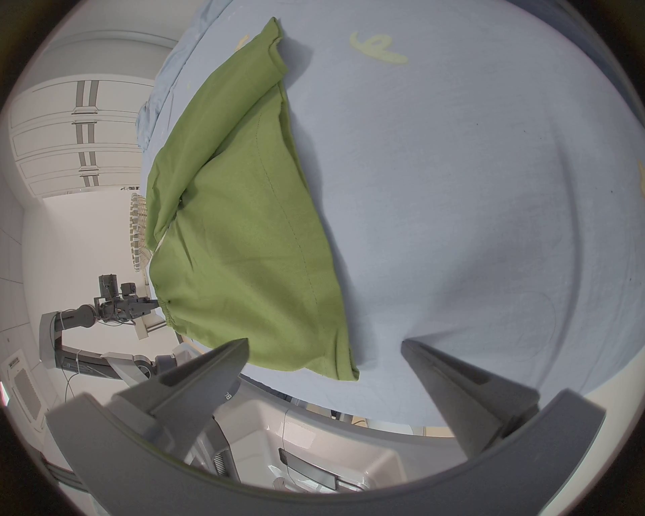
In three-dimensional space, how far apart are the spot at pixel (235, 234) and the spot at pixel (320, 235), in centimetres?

8cm.

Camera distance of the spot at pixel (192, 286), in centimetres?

20cm.

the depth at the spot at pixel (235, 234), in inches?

5in.

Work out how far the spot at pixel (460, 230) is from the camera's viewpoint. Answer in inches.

3in.

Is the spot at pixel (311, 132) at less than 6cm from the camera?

No.

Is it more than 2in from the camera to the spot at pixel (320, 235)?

Yes.

